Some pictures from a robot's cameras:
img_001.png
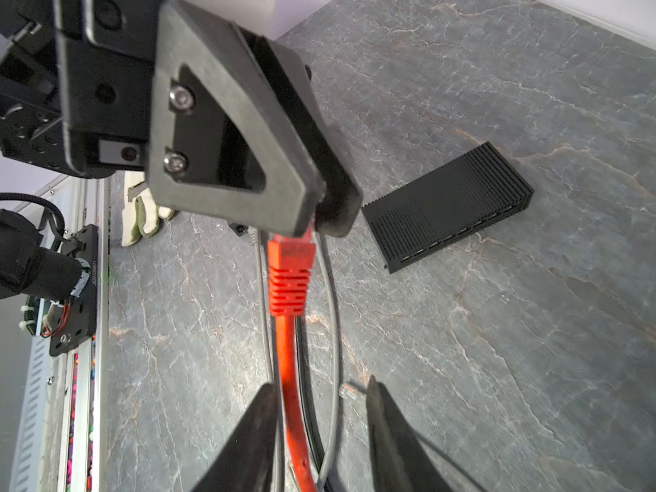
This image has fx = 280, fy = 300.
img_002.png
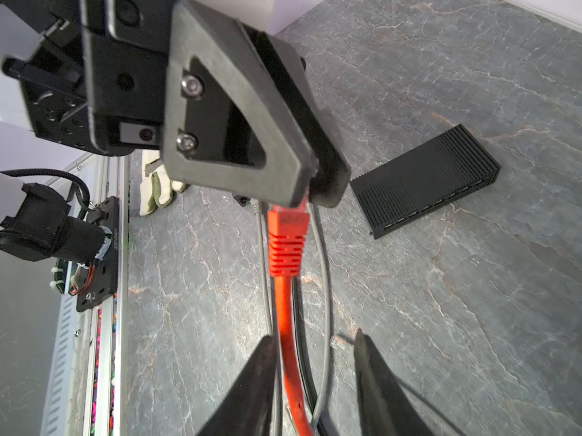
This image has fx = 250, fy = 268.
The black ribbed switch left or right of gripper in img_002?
right
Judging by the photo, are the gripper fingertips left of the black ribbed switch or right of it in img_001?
left
